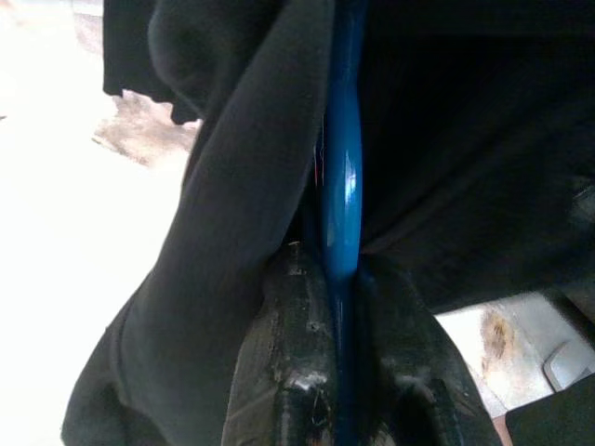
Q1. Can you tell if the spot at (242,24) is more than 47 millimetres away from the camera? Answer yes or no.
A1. Yes.

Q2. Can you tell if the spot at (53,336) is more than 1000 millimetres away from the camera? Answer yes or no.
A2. No.

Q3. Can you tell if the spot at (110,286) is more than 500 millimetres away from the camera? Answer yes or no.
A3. Yes.

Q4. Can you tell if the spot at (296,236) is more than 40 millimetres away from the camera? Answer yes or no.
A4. Yes.

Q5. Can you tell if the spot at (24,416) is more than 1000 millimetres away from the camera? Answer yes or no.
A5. No.

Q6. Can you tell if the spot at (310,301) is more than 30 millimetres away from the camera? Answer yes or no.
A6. Yes.

